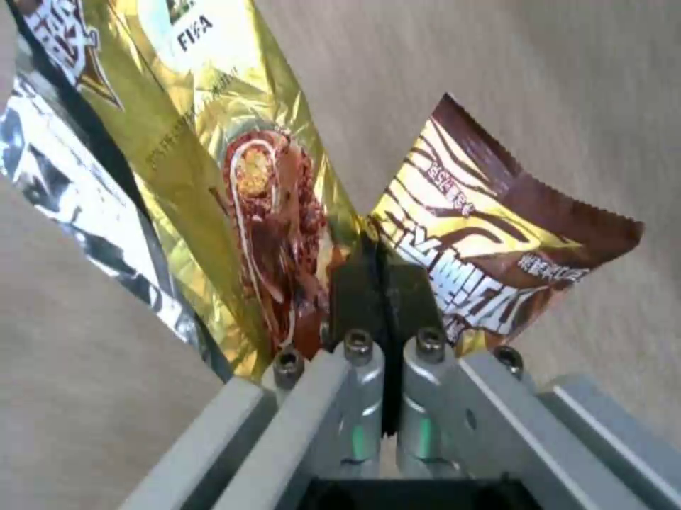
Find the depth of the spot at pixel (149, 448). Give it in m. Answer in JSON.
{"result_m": 0.189}

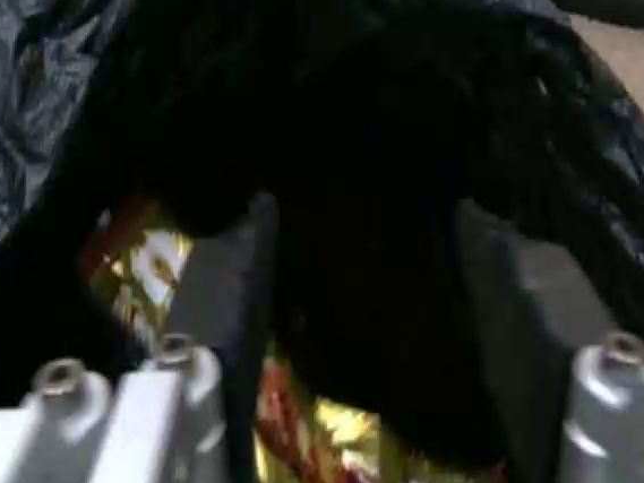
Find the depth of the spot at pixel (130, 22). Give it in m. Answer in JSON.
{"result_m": 0.148}

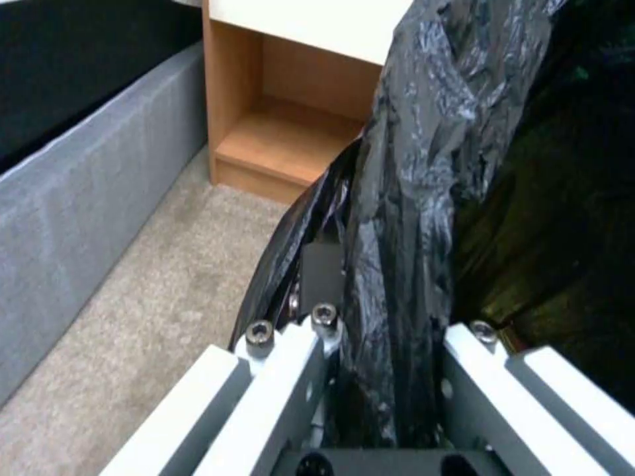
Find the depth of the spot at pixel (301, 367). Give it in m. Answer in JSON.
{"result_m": 0.082}

